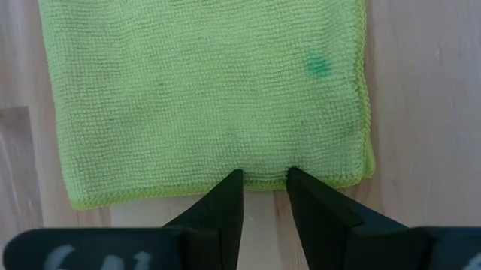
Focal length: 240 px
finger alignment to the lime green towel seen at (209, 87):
Left 0.025 m, up 0.040 m
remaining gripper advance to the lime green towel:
0.011 m
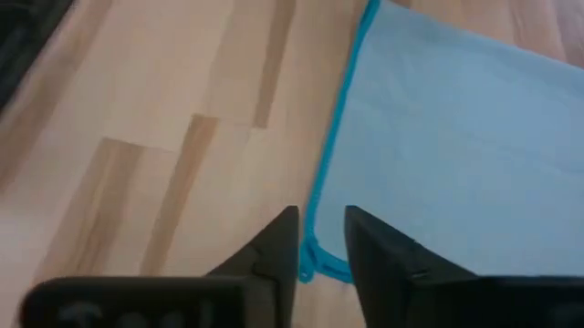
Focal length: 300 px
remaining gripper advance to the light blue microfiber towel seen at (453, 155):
0.080 m
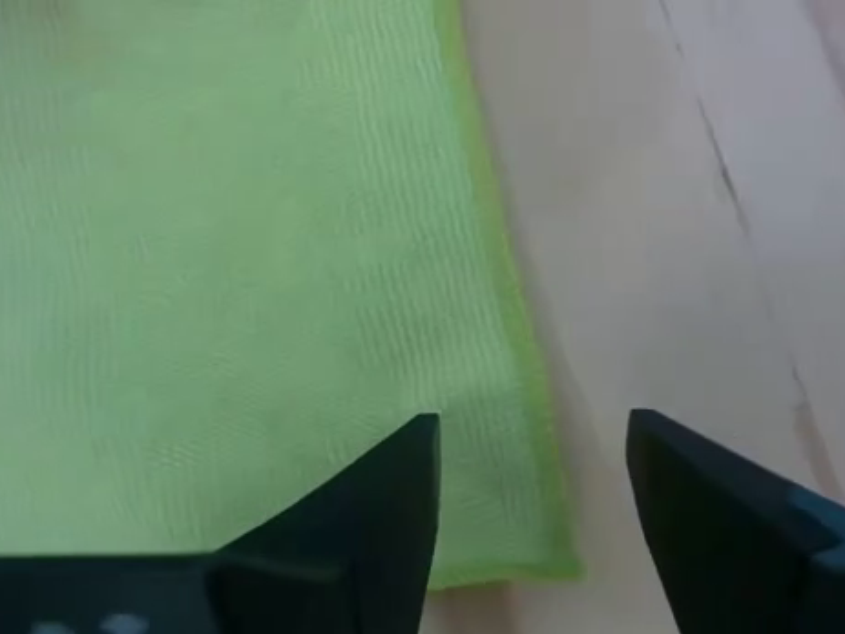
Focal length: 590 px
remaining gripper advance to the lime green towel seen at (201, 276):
0.028 m
